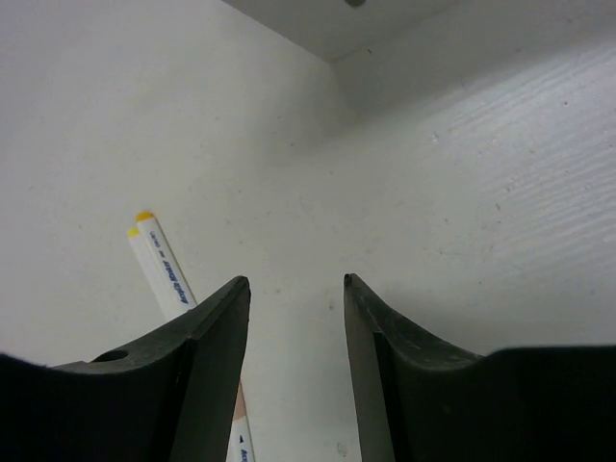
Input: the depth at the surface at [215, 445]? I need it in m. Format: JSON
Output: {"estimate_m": 0.088}
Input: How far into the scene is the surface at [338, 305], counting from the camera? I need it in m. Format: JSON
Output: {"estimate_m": 0.204}
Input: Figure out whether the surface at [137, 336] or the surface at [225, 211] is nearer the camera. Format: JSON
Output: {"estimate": "surface at [225, 211]"}
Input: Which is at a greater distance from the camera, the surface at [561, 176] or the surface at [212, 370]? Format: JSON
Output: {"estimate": "surface at [561, 176]"}
